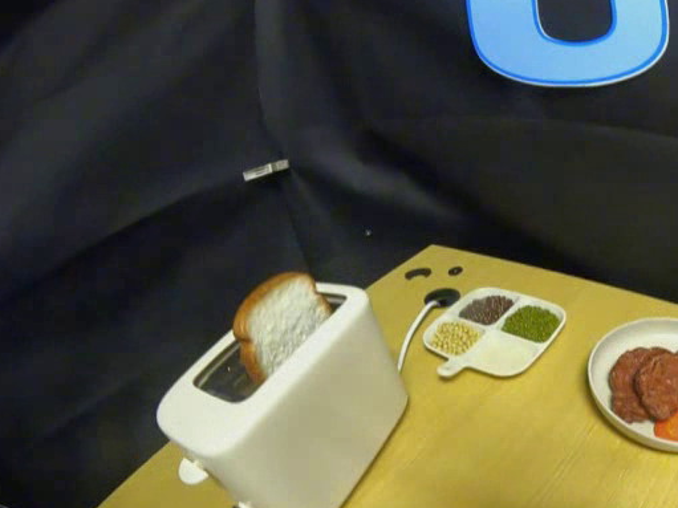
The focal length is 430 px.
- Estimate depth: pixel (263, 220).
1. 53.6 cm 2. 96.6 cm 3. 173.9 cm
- 2
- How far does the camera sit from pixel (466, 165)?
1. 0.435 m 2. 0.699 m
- 2
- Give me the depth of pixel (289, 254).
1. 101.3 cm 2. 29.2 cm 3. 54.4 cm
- 1
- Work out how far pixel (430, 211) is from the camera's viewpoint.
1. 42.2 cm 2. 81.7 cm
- 2
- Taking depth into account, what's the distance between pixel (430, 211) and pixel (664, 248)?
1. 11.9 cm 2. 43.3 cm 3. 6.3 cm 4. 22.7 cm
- 2
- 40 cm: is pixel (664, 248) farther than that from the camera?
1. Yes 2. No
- 1
